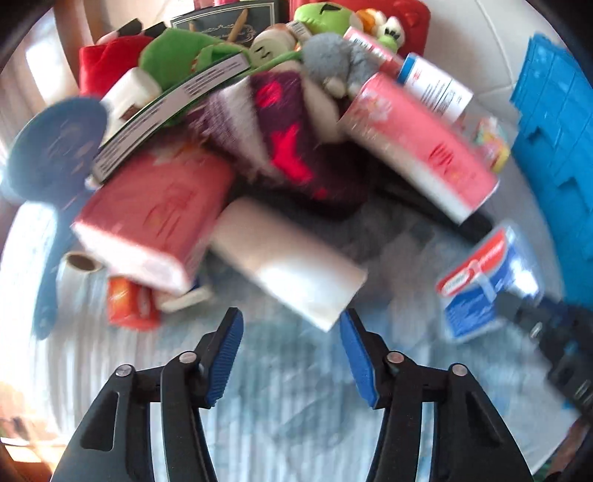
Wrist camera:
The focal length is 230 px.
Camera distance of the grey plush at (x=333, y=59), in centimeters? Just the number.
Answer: 13.6
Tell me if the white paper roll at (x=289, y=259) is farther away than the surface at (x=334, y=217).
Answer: no
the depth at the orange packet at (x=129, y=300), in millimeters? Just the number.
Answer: 125
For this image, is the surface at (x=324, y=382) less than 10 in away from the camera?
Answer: yes
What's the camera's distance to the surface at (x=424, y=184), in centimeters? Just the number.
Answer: 12.9
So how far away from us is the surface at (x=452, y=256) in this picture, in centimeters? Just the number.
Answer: 17.7
